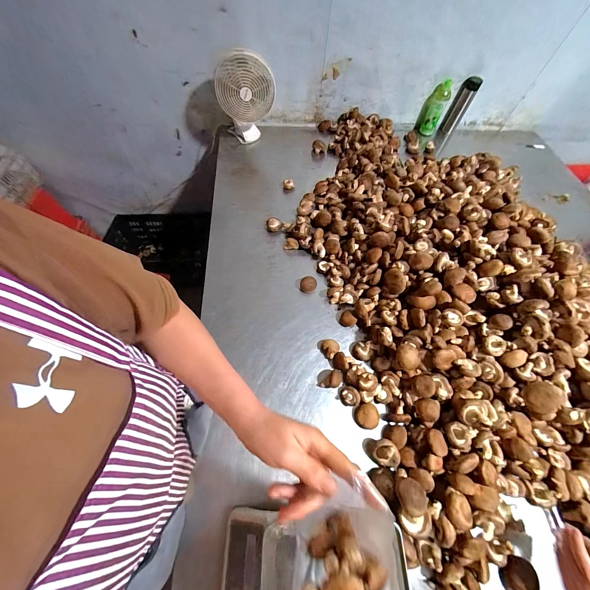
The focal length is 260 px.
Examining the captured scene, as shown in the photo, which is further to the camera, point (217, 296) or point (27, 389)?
point (217, 296)

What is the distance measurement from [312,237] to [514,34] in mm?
1084

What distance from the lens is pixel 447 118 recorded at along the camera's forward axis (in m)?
1.157

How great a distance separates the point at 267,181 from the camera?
1015mm

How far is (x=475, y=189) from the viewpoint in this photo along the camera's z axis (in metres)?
0.810

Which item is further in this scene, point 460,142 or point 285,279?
point 460,142

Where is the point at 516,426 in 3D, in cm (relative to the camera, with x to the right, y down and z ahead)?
(46.7, 27.7, 55.1)

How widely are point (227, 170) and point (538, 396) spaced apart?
3.751 ft

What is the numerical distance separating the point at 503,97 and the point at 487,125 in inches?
4.36

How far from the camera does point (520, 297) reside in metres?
0.616

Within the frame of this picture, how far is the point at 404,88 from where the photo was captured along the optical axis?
1.060m

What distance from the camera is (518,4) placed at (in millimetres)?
907

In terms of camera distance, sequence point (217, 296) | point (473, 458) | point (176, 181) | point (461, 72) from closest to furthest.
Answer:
point (473, 458) → point (217, 296) → point (461, 72) → point (176, 181)

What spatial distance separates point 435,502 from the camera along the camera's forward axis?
0.508 m

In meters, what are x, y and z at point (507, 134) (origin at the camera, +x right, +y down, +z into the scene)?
(0.988, -0.746, 1.215)

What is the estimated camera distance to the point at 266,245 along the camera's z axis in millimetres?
858

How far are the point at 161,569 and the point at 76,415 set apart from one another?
35.8cm

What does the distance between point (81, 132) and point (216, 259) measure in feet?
3.010

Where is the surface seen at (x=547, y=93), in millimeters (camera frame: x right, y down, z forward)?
(1088, -868, 1126)

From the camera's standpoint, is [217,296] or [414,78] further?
[414,78]

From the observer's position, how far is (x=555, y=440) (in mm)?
576

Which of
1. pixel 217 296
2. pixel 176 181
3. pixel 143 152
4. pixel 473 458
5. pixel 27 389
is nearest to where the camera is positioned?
pixel 27 389

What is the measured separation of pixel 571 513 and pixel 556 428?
158mm
